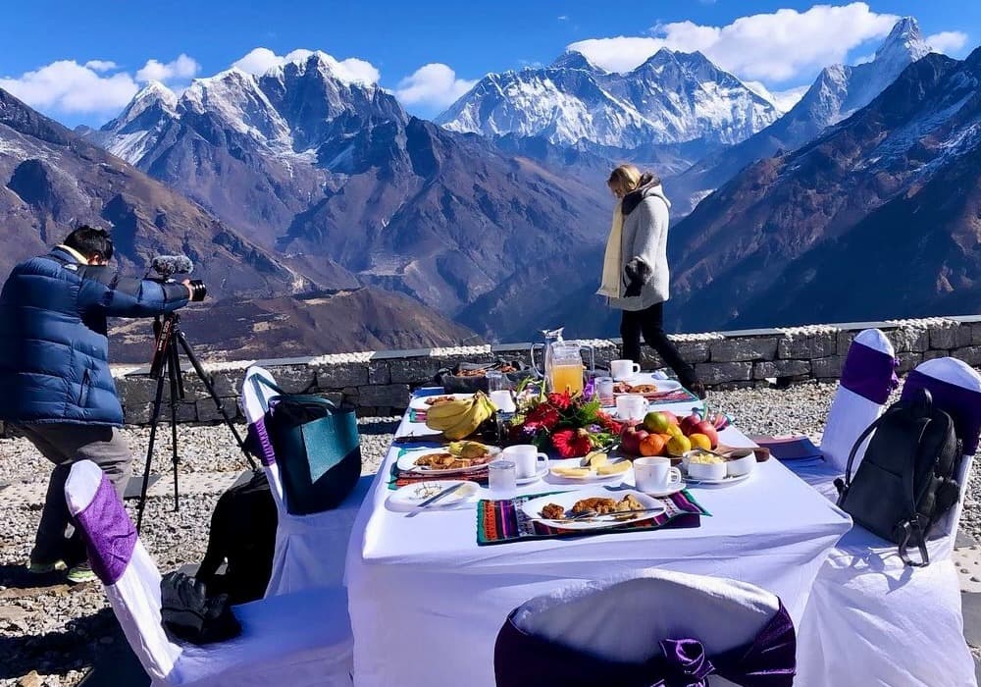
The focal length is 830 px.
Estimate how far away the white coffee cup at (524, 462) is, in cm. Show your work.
Endpoints: (501, 457), (548, 457)
Physical size ~ 12.8 cm
Size in pixels = 548 - 501 = 47 px
Distance from the camera = focal length * physical size / size in pixels = 830 * 12.8 / 47 = 226.0 cm
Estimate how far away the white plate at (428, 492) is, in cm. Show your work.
Endpoints: (385, 500), (478, 490)
Physical size ~ 24.2 cm
Size in pixels = sqrt((478 - 385)**2 + (500 - 490)**2) = 94 px
Distance from the camera = focal length * physical size / size in pixels = 830 * 24.2 / 94 = 213.7 cm
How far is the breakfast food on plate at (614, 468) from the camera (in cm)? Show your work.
Endpoints: (597, 471), (631, 465)
Physical size ~ 9.4 cm
Size in pixels = sqrt((631 - 597)**2 + (471 - 465)**2) = 35 px
Distance from the camera = focal length * physical size / size in pixels = 830 * 9.4 / 35 = 222.9 cm
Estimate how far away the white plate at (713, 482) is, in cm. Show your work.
Endpoints: (684, 480), (750, 476)
Physical size ~ 17.1 cm
Size in pixels = sqrt((750 - 684)**2 + (480 - 476)**2) = 66 px
Distance from the camera = focal length * physical size / size in pixels = 830 * 17.1 / 66 = 215.0 cm
